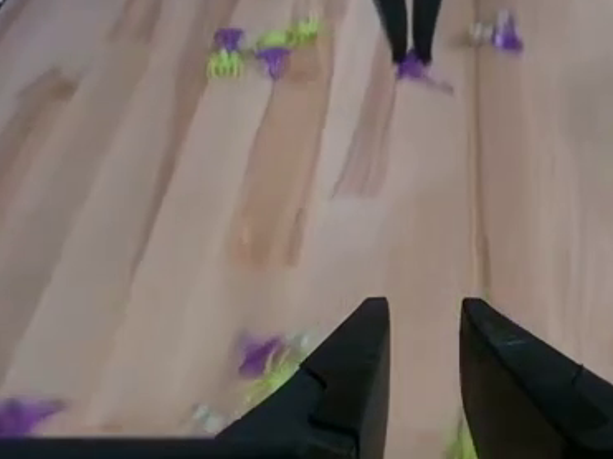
When the surface at (235, 37) and the surface at (559, 319) are compared by camera distance, the farther is the surface at (235, 37).
In this photo, of the surface at (106, 331) and the surface at (19, 212), the more distant one is the surface at (19, 212).
From the viewpoint, the surface at (76, 109) is farther than the surface at (40, 230) by approximately 5.5 cm.
